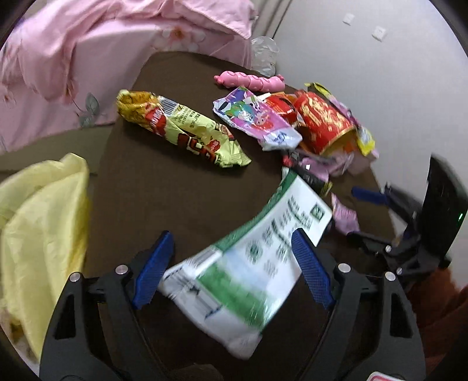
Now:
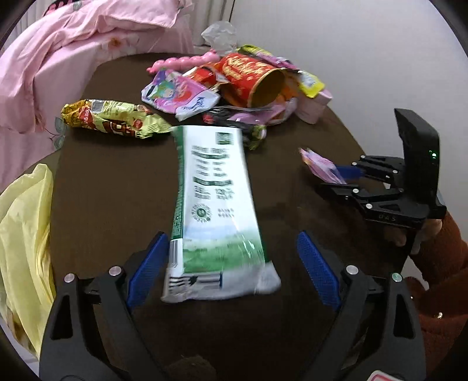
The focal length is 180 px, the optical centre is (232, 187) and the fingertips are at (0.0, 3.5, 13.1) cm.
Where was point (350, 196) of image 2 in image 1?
[380, 253]
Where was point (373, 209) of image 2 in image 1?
[402, 274]
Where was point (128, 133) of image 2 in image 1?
[208, 156]
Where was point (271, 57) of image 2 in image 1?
[343, 107]
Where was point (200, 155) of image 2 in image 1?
[291, 210]
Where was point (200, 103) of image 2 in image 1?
[281, 139]
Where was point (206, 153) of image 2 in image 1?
[296, 212]
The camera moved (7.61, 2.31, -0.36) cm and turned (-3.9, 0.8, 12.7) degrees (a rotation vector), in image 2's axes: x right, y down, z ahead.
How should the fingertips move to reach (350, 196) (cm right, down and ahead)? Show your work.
Same point in image 1: (380, 253)
Lens distortion: too large to triangulate
Estimated depth ≈ 16.8 cm
Right of the camera ≈ 13.0 cm
Down from the camera ≈ 0.9 cm
Offset = (right, down, depth) - fingertips = (13.0, 0.9, 16.8) - (0.0, 3.5, 13.1) = (13.0, -2.6, 3.7) cm
Between the fingers? no
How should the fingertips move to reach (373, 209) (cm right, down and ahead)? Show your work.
Same point in image 1: (402, 274)
Lens distortion: too large to triangulate
Estimated depth ≈ 13.5 cm
Right of the camera ≈ 13.7 cm
Down from the camera ≈ 2.2 cm
Offset = (right, down, depth) - fingertips = (13.7, 2.2, 13.5) - (0.0, 3.5, 13.1) = (13.7, -1.3, 0.4) cm
Between the fingers? no
